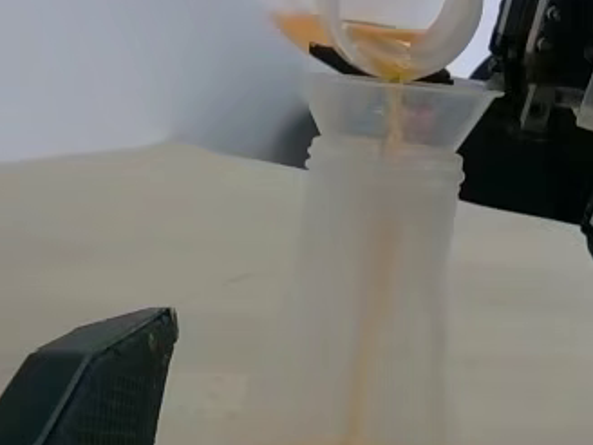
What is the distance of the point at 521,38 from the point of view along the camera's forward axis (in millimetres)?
238

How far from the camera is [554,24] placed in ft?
0.746

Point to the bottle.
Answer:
(378, 308)

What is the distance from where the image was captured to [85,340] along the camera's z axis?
83 mm

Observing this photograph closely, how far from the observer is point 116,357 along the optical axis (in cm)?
8.0

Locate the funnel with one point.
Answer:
[396,111]

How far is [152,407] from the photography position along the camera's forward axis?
94 millimetres

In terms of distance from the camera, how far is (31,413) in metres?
0.068

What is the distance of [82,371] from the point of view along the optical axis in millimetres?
73

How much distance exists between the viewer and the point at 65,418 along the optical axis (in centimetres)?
6.7
